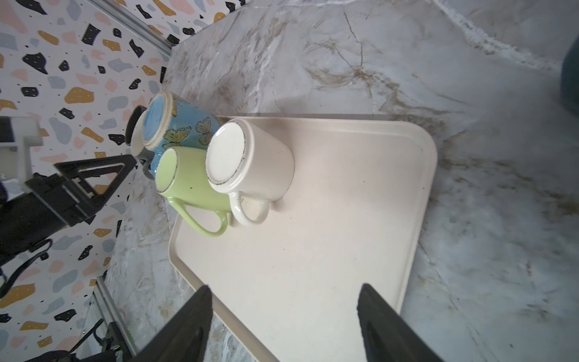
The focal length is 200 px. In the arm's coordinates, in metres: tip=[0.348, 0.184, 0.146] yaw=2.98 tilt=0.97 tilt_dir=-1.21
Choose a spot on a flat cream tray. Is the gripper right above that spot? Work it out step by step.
Flat cream tray: at (344, 219)
Going straight down, the gripper lands at: (364, 276)
Error right in the picture ≈ -0.014 m
Error up in the picture ≈ 0.051 m
Picture right, in the arm's axes = (cos(yaw), sin(yaw)) = (cos(2.98), sin(2.98)) = (-0.987, 0.161)
Picture up, in the arm's axes = (-sin(yaw), cos(yaw)) = (-0.161, -0.987)
Move = error right * picture right + error up * picture up = -0.014 * (-0.987, 0.161) + 0.051 * (-0.161, -0.987) = (0.006, -0.053) m
Target = tip + move = (0.348, 0.184) + (0.006, -0.053) = (0.354, 0.131) m
Length of the move = sqrt(0.006^2 + (-0.053)^2) = 0.053 m
Lined up (within 0.02 m)? 0.053 >= 0.02, so no
